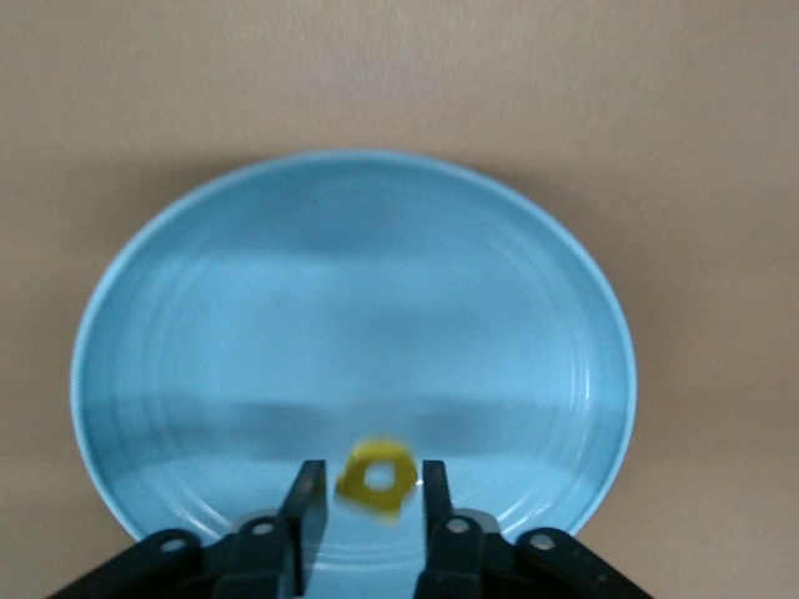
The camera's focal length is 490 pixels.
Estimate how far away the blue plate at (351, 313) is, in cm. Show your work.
Real span: about 18.9 cm
Edges: (71, 374), (636, 374)
Apparent span = 636 - 71 = 565 px
Distance from the camera = focal length * real span / apparent span = 490 * 18.9 / 565 = 16.4 cm
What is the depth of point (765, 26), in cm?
15.3
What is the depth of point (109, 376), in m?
0.166
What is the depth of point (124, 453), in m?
0.178
